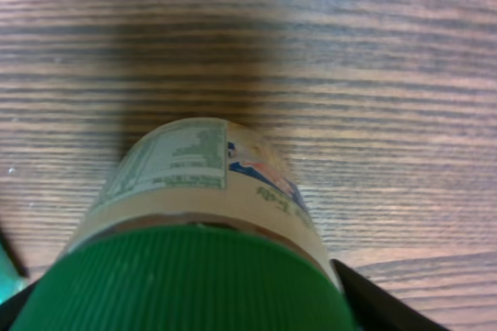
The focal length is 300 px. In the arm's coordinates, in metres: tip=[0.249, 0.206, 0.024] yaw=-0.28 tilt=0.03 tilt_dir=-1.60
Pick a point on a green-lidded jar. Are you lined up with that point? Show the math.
Green-lidded jar: pixel (194, 254)
Spot straight below the gripper: (213, 213)
Error right in the image ≈ -0.003 m
Error up in the image ≈ 0.036 m, ignoring height (the point only appears below the landing spot because of the viewpoint)
Image right, in the arm's axes = (cos(yaw), sin(yaw)) = (cos(-0.28), sin(-0.28)) = (0.961, -0.276)
Image up, in the arm's axes = (-sin(yaw), cos(yaw)) = (0.276, 0.961)
Move = error right · image right + error up · image up = -0.003 · (0.961, -0.276) + 0.036 · (0.276, 0.961) = (0.007, 0.035) m
New position = tip + move = (0.249, 0.206) + (0.007, 0.035) = (0.256, 0.241) m
Length of the move = √(0.007² + 0.035²) = 0.036 m
Lined up (within 0.02 m)? 0.036 ≥ 0.02, so no
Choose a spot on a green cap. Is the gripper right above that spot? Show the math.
Green cap: pixel (178, 277)
Spot straight below the gripper: (213, 213)
Error right in the image ≈ -0.006 m
Error up in the image ≈ 0.034 m, ignoring height (the point only appears below the landing spot because of the viewpoint)
Image right, in the arm's axes = (cos(yaw), sin(yaw)) = (cos(-0.28), sin(-0.28)) = (0.961, -0.276)
Image up, in the arm's axes = (-sin(yaw), cos(yaw)) = (0.276, 0.961)
Move = error right · image right + error up · image up = -0.006 · (0.961, -0.276) + 0.034 · (0.276, 0.961) = (0.004, 0.034) m
New position = tip + move = (0.249, 0.206) + (0.004, 0.034) = (0.253, 0.240) m
Length of the move = √(0.004² + 0.034²) = 0.034 m
Lined up (within 0.02 m)? 0.034 ≥ 0.02, so no
